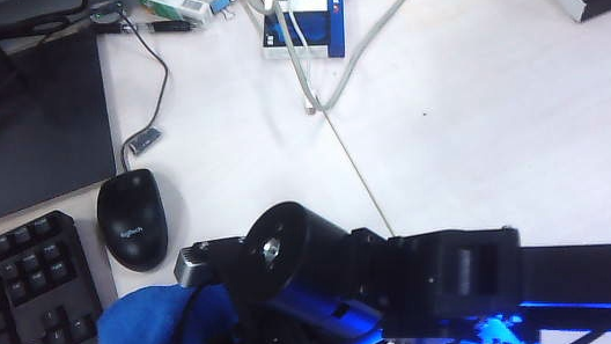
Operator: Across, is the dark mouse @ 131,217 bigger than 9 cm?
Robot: No.
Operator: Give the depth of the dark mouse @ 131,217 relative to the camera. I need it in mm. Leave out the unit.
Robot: 509
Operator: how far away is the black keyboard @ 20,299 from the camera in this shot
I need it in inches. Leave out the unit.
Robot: 18.8
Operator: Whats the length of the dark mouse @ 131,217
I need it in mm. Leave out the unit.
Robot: 103
